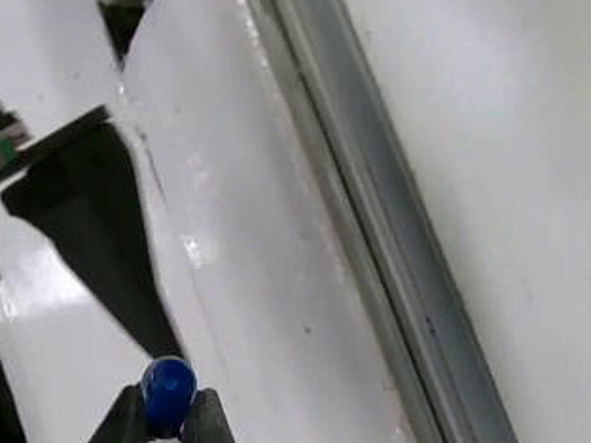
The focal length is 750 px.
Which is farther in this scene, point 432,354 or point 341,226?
point 341,226

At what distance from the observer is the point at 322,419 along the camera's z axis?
17.19 inches

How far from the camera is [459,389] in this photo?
14.56 inches

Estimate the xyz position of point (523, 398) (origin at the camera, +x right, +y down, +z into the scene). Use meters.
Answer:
(0.102, 0.080, 0.343)

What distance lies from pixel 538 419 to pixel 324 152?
0.175 metres

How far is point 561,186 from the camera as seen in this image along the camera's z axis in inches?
12.57

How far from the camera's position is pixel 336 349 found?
1.378 ft

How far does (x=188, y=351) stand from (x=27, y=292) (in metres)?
0.293

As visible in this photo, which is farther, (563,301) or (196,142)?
(196,142)

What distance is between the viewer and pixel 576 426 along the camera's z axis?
326 mm

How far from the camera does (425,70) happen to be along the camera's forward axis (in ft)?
1.184

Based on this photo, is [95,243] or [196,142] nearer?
[95,243]

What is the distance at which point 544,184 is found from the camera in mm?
325

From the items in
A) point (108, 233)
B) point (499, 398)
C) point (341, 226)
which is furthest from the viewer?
point (341, 226)

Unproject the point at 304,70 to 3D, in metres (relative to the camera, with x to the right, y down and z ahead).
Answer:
(0.003, -0.081, 0.419)

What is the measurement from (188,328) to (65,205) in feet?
1.034

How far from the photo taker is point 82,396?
0.691m

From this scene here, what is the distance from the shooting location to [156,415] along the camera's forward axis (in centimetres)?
12.2

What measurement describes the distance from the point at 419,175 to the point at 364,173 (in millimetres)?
36

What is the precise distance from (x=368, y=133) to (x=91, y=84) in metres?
0.284

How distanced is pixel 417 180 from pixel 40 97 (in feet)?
1.365

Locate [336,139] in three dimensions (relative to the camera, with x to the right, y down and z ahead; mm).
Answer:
(20, -43, 409)

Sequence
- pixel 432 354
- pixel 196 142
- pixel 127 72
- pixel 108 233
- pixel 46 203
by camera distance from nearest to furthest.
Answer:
pixel 108 233, pixel 46 203, pixel 432 354, pixel 196 142, pixel 127 72
